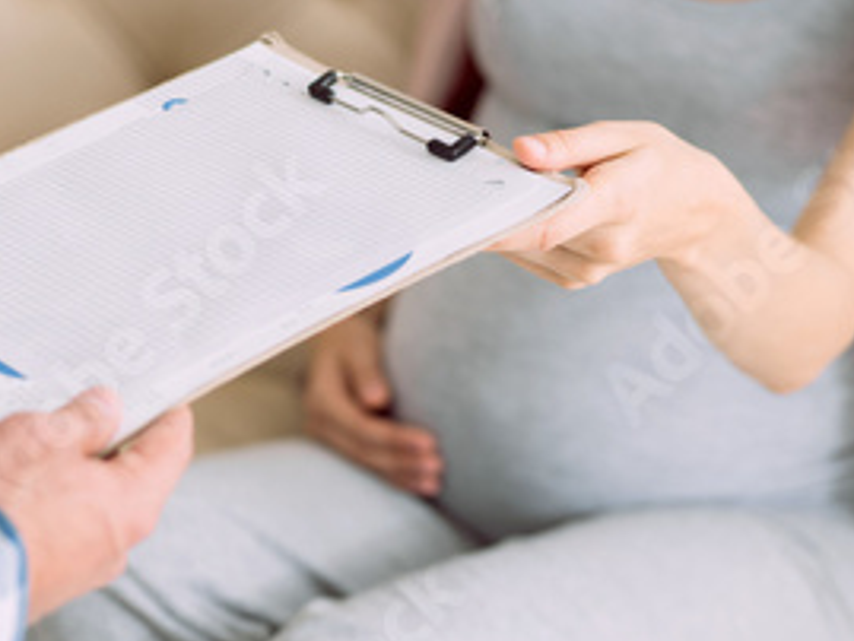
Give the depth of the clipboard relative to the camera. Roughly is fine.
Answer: Approx. 0.99 m.
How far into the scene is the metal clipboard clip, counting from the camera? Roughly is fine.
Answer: Approx. 1.08 m.
